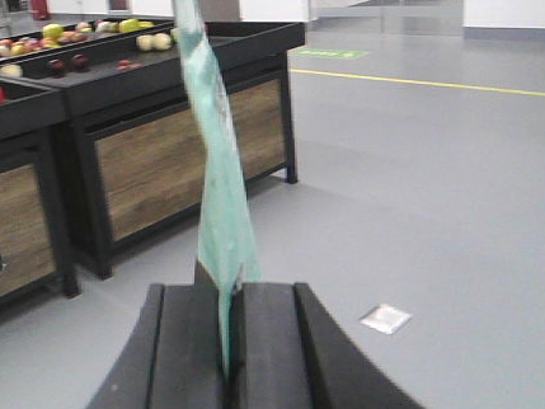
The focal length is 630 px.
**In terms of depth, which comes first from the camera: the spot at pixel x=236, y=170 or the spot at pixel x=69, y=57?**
The spot at pixel x=236, y=170, by the look of it.

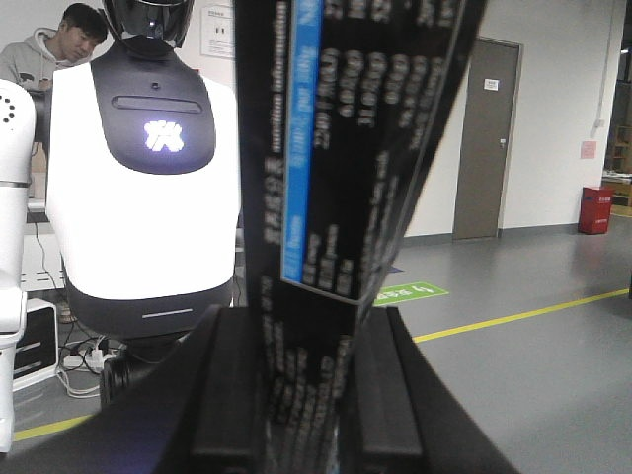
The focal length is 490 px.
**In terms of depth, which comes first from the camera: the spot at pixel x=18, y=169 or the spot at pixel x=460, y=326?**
The spot at pixel x=18, y=169, by the look of it.

